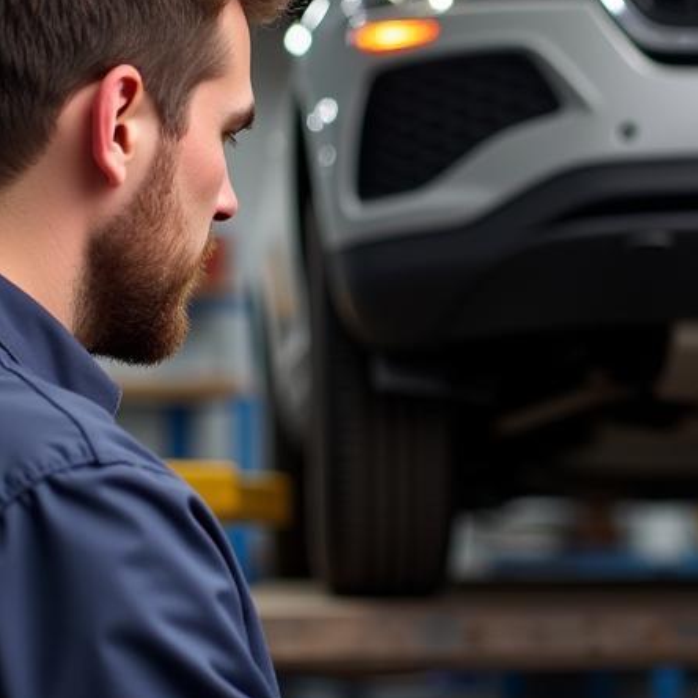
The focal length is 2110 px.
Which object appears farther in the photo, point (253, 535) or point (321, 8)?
point (253, 535)

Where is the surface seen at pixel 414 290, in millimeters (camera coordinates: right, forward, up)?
(81, 2621, 73)

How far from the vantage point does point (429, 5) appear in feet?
8.85

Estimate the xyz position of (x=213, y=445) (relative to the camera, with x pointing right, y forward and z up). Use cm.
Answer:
(-69, 1074, -49)

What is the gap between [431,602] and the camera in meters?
2.76

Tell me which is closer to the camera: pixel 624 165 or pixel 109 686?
pixel 109 686

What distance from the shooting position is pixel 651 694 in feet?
24.6

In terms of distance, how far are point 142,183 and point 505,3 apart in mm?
1506

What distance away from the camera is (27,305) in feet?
3.88

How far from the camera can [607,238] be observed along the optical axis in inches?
99.6

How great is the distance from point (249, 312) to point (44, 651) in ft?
12.7

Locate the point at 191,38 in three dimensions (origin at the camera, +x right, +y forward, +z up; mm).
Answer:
(-90, 1226, 177)

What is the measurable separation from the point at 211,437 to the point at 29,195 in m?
9.57

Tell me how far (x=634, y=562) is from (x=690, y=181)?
17.7 ft

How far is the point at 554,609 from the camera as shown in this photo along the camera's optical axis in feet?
8.89

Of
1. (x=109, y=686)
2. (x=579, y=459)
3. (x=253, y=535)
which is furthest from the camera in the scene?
(x=253, y=535)

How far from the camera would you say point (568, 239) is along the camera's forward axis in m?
2.55

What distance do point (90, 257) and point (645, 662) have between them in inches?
63.2

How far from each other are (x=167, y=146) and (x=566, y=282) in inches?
54.9

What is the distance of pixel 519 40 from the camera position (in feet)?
8.60

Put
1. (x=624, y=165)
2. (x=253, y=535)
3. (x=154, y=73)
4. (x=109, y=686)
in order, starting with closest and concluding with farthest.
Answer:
(x=109, y=686), (x=154, y=73), (x=624, y=165), (x=253, y=535)

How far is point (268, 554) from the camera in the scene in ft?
14.4

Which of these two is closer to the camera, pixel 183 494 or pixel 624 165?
pixel 183 494
